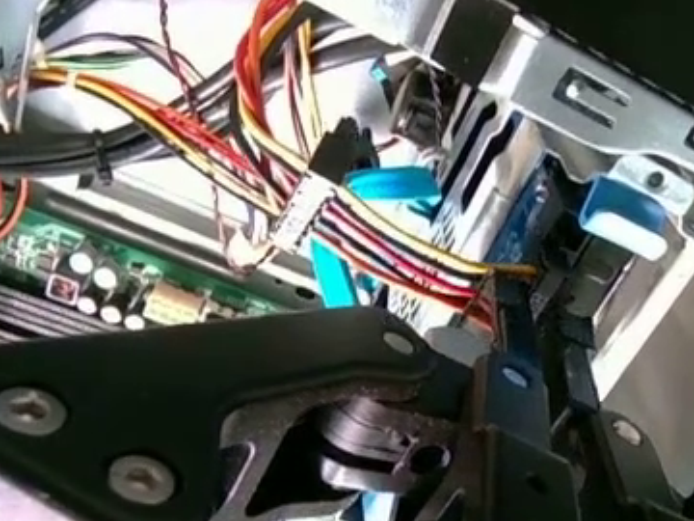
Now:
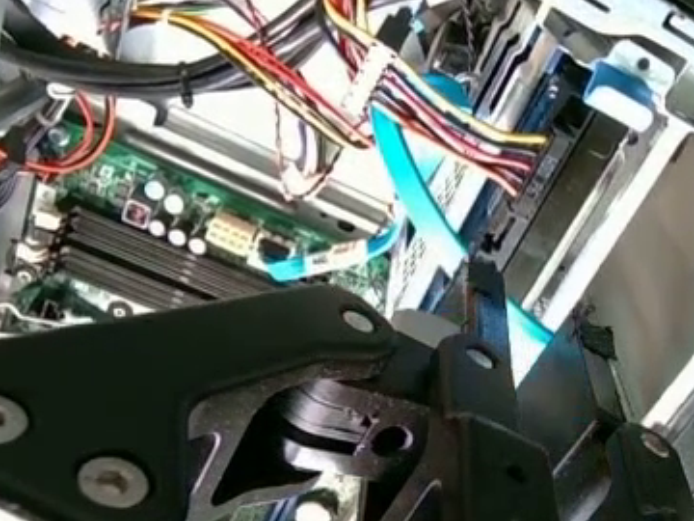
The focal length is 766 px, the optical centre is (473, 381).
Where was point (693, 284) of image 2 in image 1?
out of view
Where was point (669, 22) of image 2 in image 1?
[693, 138]
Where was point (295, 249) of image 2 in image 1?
hidden
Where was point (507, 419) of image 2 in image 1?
on the gripper
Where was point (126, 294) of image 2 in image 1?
hidden
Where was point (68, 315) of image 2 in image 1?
out of view
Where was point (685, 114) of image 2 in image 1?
out of view
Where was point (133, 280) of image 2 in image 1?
hidden
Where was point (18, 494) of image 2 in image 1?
on the gripper
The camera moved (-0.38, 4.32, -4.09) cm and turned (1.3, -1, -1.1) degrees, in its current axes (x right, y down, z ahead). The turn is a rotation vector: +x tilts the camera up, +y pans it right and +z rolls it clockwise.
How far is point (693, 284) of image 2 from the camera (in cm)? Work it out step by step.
Same point in image 1: out of view, so can't triangulate
Depth ≈ 28.6 cm
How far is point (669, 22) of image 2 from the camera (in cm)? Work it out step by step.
Same point in image 1: (693, 138)
Lens distortion: small
With the camera's turn undone = (693, 138) rotated by (-1.3, 1, 1.1) degrees = (710, 160)
Disparity in y = 160 − 22 = 138 px
Pixels from centre = 160 − 381 = -221 px
Depth = (focal length × move down − pixels from centre × move ahead) ÷ disparity = (766 × 4.32 − (-221) × (-4.09)) ÷ 138 = (3309.12 − 903.89) ÷ 138 = 2405.23 ÷ 138 = 17.4 cm
